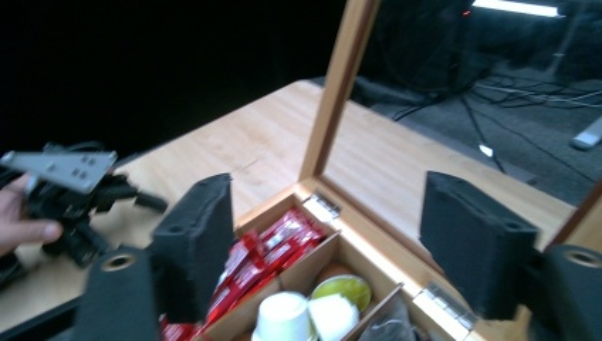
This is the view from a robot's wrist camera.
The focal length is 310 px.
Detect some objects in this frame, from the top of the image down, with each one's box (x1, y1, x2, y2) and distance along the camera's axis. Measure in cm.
1. red snack packet: [216, 230, 266, 293], 28.0 cm
2. red snack packet: [206, 253, 267, 325], 25.6 cm
3. white cup: [253, 291, 314, 341], 23.2 cm
4. white cup: [308, 294, 359, 341], 23.9 cm

